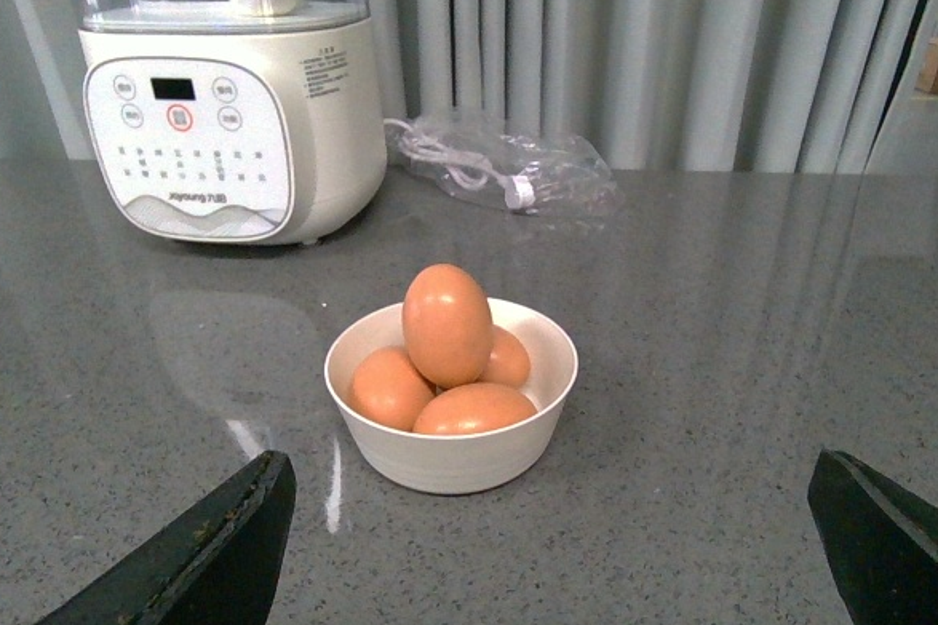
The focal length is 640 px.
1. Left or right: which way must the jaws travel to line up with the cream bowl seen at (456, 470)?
left
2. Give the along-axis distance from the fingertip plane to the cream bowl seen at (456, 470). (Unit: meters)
0.128
